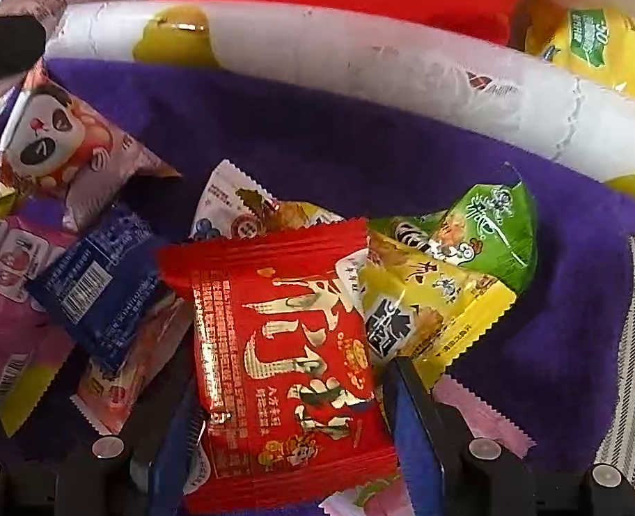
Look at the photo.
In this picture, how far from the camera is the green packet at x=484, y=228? That's 140mm.
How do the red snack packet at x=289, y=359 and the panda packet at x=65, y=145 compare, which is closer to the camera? The red snack packet is in front.
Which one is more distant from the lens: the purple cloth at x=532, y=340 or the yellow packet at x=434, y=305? The purple cloth is farther.
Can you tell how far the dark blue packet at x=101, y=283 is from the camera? Estimated at 141mm.
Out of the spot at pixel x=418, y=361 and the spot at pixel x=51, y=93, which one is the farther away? The spot at pixel x=51, y=93 lies farther out.
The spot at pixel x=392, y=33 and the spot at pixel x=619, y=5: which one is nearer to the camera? Closer: the spot at pixel x=392, y=33
